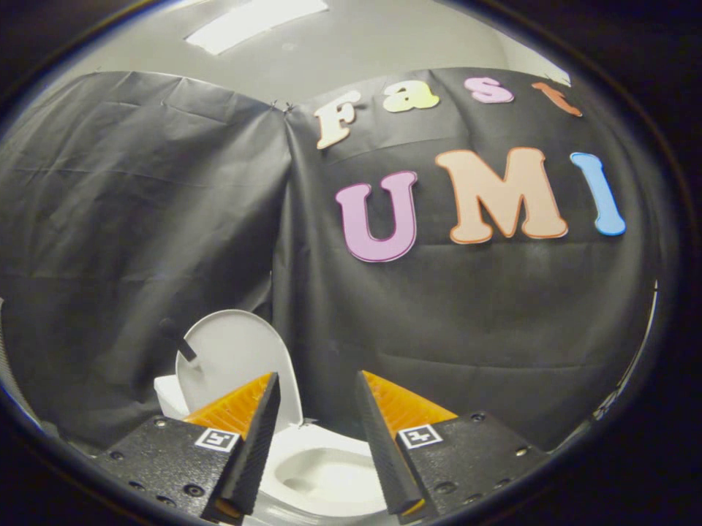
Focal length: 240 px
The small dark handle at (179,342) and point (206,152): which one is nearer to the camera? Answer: The small dark handle at (179,342)
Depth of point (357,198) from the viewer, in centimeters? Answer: Approx. 80.1 centimeters
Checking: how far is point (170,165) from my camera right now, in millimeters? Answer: Approx. 611 millimeters
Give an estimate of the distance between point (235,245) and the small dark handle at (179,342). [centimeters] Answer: Approx. 49.6 centimeters
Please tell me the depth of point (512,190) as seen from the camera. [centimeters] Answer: Approx. 52.5 centimeters
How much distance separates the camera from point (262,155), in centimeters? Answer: Approx. 94.5 centimeters
